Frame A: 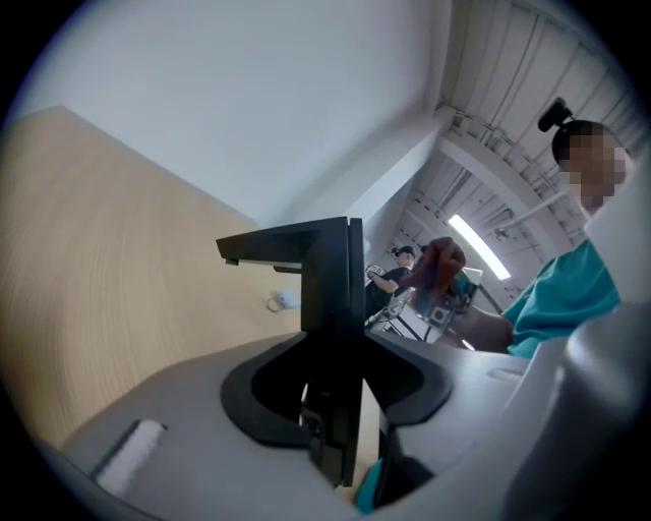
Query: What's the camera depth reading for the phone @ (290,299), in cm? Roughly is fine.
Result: 44 cm.
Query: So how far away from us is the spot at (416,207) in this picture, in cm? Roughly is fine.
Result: 285 cm.
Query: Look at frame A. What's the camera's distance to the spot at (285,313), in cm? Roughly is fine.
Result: 40 cm.
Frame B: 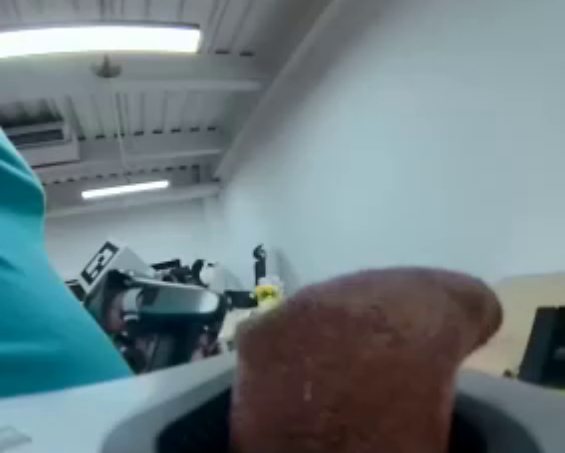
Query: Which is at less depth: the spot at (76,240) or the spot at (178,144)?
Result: The spot at (178,144).
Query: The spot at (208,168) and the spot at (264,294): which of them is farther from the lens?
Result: The spot at (208,168).
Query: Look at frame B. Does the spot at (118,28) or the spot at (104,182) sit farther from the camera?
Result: The spot at (104,182).
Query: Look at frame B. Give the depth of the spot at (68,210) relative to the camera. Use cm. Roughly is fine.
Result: 413 cm.
